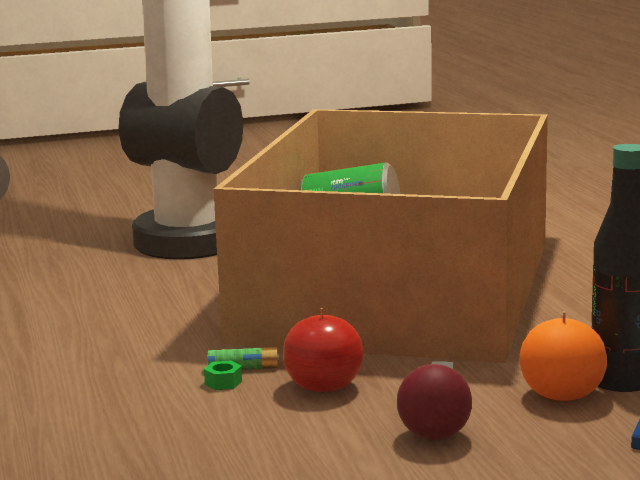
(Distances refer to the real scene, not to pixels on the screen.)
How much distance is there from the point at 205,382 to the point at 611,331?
395 millimetres

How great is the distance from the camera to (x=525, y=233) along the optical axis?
151.9 centimetres

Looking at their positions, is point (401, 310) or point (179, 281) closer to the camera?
point (401, 310)

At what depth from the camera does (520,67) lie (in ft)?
9.776

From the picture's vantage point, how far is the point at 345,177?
5.411 ft

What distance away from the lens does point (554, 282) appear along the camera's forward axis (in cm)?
162.0

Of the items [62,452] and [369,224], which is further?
[369,224]

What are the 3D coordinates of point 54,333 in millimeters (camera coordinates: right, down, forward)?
(-290, 102, 1508)

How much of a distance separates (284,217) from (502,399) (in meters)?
0.289

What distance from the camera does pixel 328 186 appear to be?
1650 mm

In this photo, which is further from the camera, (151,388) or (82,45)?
(82,45)

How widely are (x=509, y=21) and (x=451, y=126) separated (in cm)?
197.5

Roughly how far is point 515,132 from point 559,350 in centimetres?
51.6

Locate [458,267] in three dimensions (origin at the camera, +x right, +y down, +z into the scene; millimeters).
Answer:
(138, 27, 1371)

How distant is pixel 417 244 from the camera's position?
54.14 inches

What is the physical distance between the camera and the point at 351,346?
51.41 inches

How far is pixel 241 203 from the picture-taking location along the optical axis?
1410mm

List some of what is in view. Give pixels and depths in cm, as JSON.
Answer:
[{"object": "nut", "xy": [223, 375], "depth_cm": 134.1}, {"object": "battery", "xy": [247, 357], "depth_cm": 138.2}]
